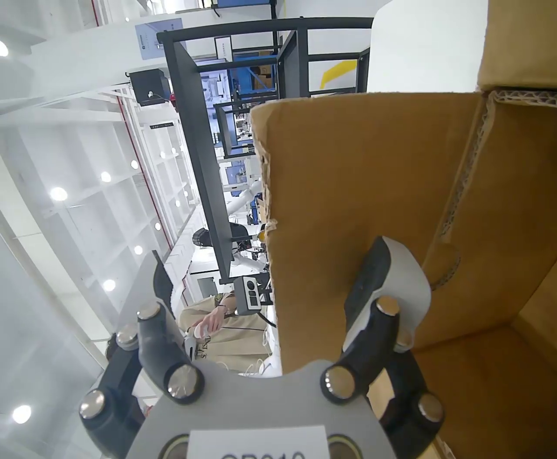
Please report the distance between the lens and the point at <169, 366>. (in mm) Approximately 65 mm.
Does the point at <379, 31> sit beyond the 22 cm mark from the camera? Yes.
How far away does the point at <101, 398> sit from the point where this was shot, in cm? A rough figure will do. 6 cm from the camera.
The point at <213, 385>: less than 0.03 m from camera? No.
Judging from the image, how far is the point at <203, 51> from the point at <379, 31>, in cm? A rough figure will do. About 364 cm.
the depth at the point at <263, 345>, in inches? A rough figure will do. That's 36 in.
